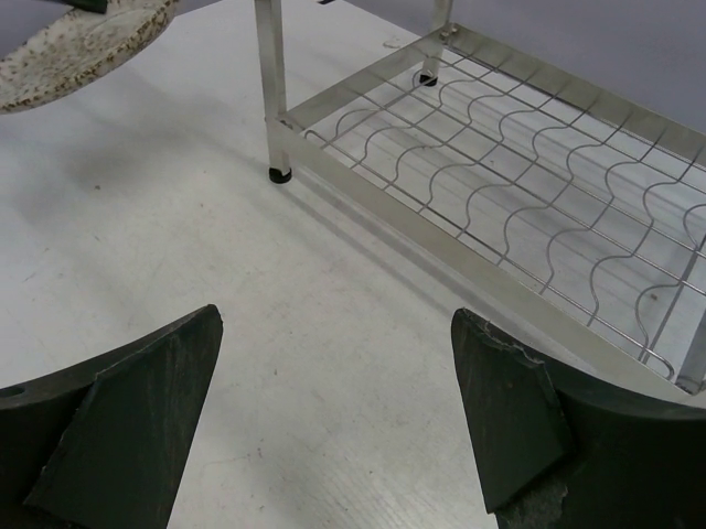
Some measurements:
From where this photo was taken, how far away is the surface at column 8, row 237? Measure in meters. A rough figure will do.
0.38 meters
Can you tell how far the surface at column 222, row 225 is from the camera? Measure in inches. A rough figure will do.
16 inches
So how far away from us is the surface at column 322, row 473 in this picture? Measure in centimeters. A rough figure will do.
28 centimeters
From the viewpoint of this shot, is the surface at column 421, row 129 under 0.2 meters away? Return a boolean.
false
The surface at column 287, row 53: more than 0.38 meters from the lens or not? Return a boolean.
true
